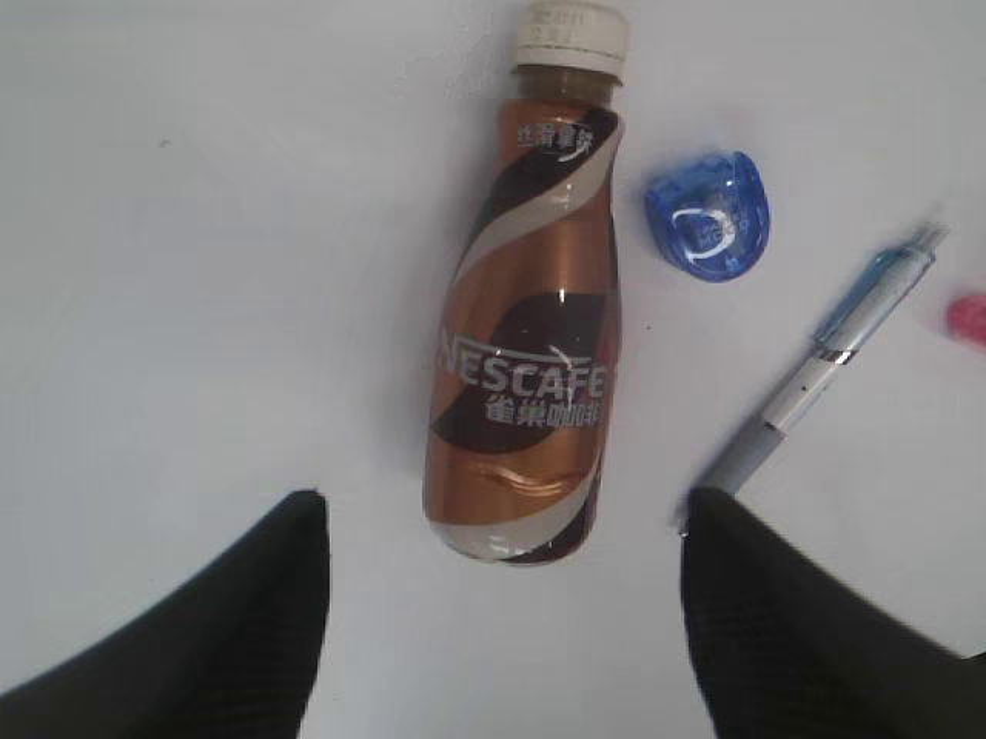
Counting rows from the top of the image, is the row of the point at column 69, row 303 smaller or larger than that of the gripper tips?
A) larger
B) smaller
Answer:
B) smaller
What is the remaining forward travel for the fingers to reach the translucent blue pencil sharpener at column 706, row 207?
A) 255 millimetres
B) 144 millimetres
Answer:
B) 144 millimetres
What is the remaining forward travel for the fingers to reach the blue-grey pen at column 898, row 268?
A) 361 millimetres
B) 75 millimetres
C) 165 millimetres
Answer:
C) 165 millimetres
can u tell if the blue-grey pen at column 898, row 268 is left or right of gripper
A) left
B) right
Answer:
B) right
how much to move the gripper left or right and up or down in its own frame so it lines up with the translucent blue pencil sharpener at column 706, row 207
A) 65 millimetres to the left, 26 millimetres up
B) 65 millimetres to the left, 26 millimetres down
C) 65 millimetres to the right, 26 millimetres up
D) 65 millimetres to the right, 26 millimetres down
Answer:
C) 65 millimetres to the right, 26 millimetres up
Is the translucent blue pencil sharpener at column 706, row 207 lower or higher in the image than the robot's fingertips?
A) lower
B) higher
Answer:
B) higher
